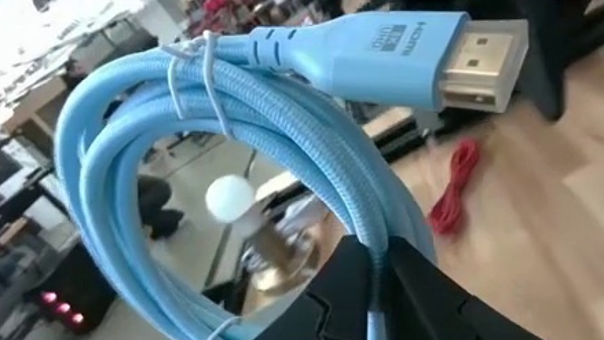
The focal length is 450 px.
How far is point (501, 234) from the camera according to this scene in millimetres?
413

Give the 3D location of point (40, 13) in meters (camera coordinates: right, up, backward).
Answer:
(-2.702, 1.622, -4.877)

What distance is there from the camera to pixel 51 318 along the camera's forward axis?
128.14 inches

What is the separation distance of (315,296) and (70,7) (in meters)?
5.748

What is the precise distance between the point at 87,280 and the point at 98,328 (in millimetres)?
366

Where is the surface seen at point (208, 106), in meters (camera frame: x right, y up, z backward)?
(-0.022, 0.015, -0.109)

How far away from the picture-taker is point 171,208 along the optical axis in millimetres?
4480

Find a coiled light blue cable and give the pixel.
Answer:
[169,143]

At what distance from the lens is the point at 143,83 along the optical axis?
12.0 cm

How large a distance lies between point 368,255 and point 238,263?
57.4 cm

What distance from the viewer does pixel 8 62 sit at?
4.800m

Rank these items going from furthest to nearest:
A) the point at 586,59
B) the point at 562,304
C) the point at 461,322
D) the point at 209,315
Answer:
1. the point at 586,59
2. the point at 562,304
3. the point at 209,315
4. the point at 461,322

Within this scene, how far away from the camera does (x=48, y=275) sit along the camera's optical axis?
3.201 meters

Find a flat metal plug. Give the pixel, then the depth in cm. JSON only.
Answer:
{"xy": [486, 54], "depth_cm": 8.6}

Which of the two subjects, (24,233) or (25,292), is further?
(24,233)

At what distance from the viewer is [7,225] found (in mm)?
3571

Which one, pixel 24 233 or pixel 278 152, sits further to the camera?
pixel 24 233

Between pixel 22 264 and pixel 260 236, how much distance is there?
358.9 cm

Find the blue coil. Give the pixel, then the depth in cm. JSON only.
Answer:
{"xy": [369, 208], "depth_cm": 9.8}

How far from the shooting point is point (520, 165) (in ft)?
1.561
